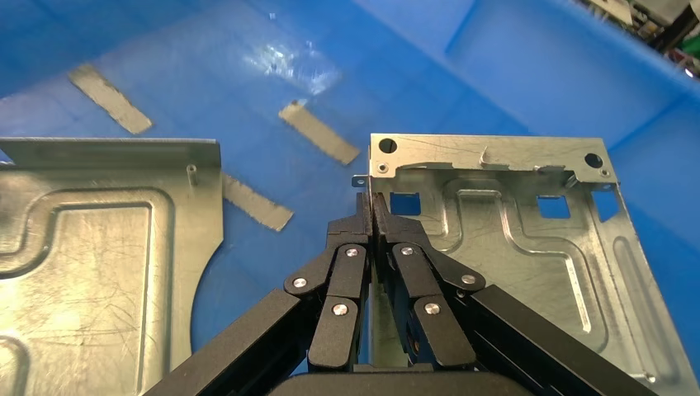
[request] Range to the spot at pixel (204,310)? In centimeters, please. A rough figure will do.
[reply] 18
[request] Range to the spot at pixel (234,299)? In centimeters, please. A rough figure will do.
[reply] 19
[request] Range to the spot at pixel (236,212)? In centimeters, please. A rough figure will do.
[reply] 21
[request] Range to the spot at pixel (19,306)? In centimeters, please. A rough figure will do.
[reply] 16
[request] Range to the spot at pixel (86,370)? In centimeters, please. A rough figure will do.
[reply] 15
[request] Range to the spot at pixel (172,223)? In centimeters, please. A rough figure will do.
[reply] 19
